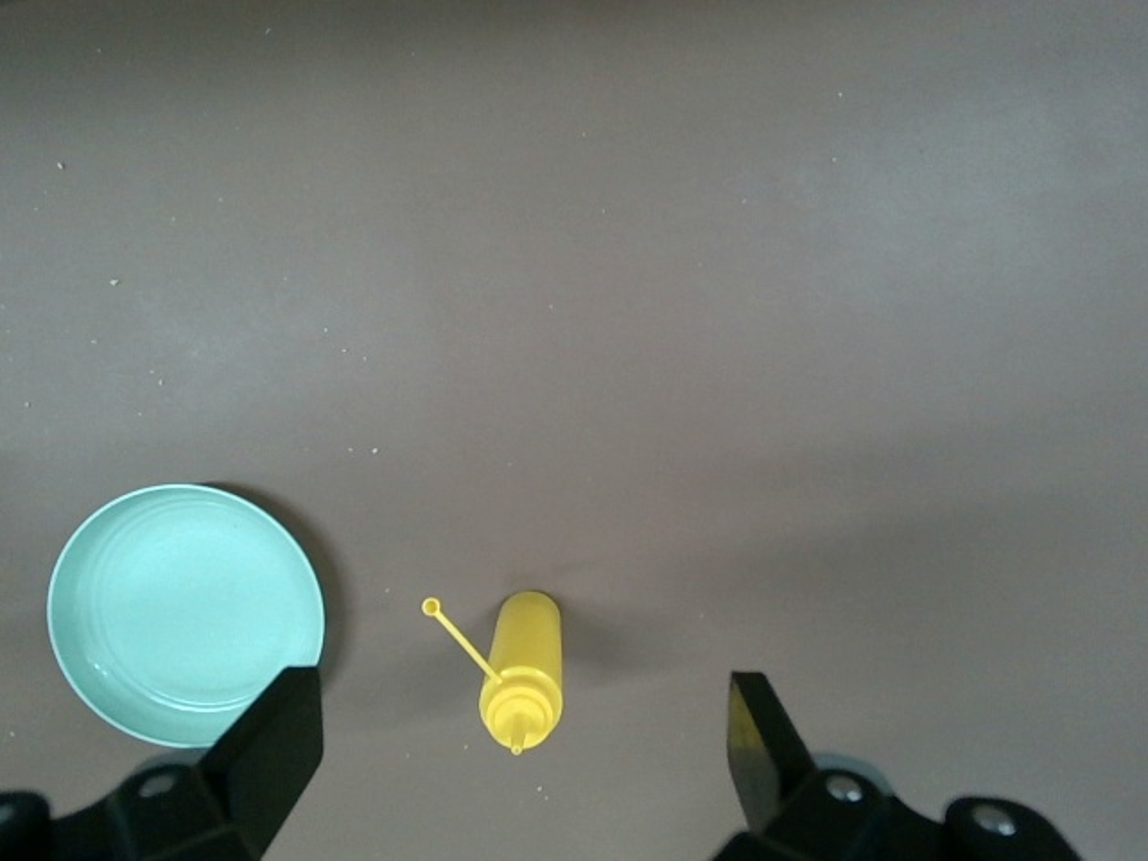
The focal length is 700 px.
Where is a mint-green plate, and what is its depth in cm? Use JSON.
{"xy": [185, 596], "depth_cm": 52.2}
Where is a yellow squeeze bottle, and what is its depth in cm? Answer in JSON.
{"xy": [521, 700], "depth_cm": 38.7}
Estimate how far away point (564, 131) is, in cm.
50.0
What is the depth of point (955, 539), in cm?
53.6
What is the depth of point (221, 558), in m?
0.519
